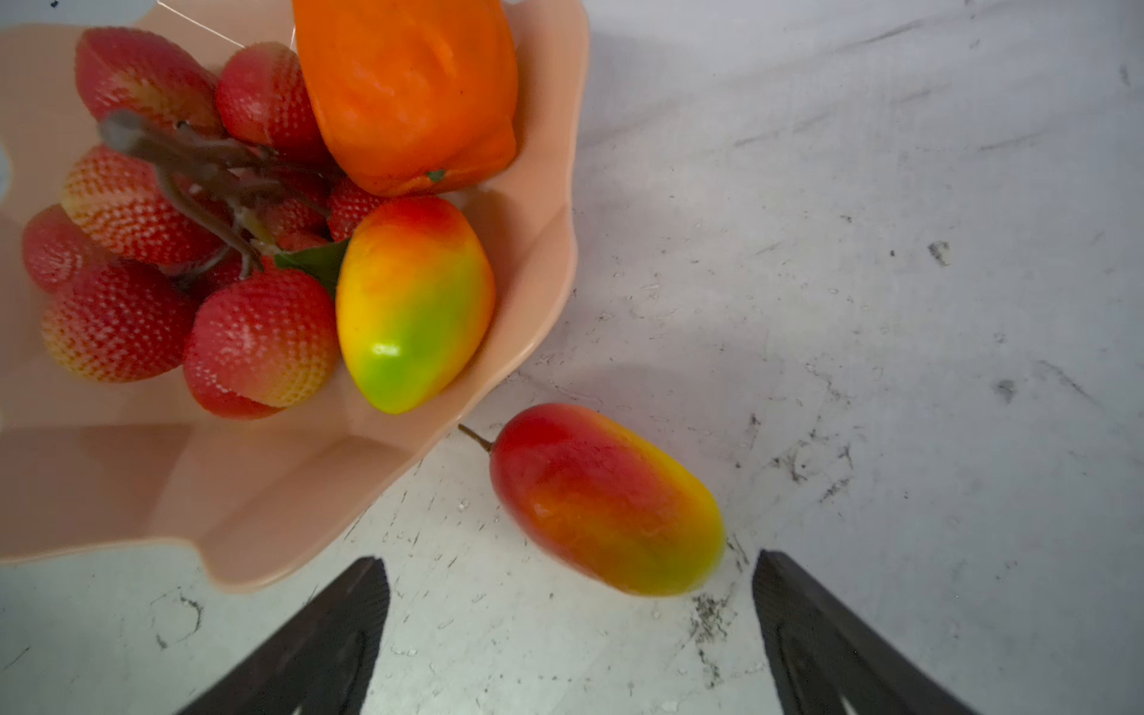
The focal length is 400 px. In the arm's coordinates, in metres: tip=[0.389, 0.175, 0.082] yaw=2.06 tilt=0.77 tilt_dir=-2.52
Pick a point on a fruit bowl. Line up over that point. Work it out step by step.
Fruit bowl: at (125, 468)
Spot straight below the gripper: (570, 555)
Offset right in the picture ≈ -0.154 m
Offset up in the picture ≈ 0.024 m
Picture right, in the arm's axes = (cos(yaw), sin(yaw)) = (cos(2.06), sin(2.06)) = (-0.470, 0.883)
Picture up, in the arm's axes = (-sin(yaw), cos(yaw)) = (-0.883, -0.470)
Move = offset right × picture right + offset up × picture up = -0.154 × (-0.470, 0.883) + 0.024 × (-0.883, -0.470) = (0.051, -0.147) m
Target = tip + move = (0.389, 0.175) + (0.051, -0.147) = (0.440, 0.028) m
Distance to move = √(0.051² + (-0.147)²) = 0.156 m
Lined up before the move (within 0.02 m)? 0.156 ≥ 0.02, so no
